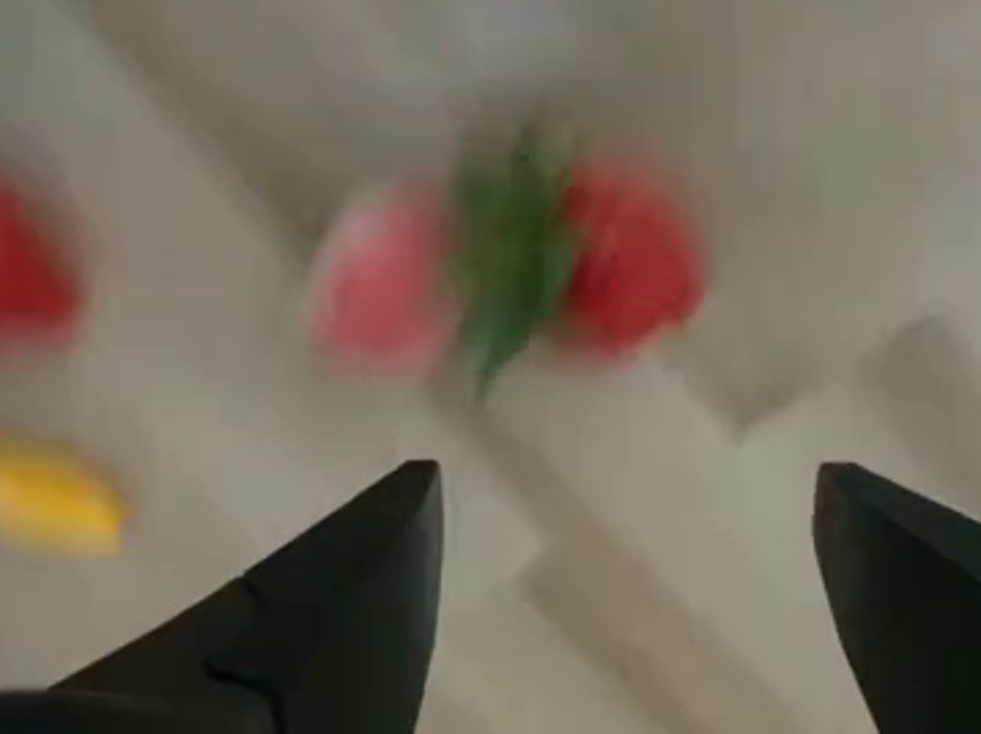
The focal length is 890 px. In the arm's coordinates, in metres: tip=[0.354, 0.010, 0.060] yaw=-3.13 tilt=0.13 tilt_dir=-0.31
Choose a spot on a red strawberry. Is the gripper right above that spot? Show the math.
Red strawberry: at (590, 267)
Spot straight below the gripper: (665, 339)
Offset right in the picture ≈ -0.012 m
Offset up in the picture ≈ 0.019 m
Picture right, in the arm's axes = (cos(yaw), sin(yaw)) = (cos(-3.13), sin(-3.13)) = (-1.000, -0.012)
Picture up, in the arm's axes = (-sin(yaw), cos(yaw)) = (0.012, -1.000)
Move = offset right · picture right + offset up · picture up = -0.012 · (-1.000, -0.012) + 0.019 · (0.012, -1.000) = (0.012, -0.019) m
Goal = tip + move = (0.354, 0.010) + (0.012, -0.019) = (0.366, -0.009) m
Length of the move = √(0.012² + (-0.019)²) = 0.022 m
Lined up (within 0.02 m)? 0.022 ≥ 0.02, so no
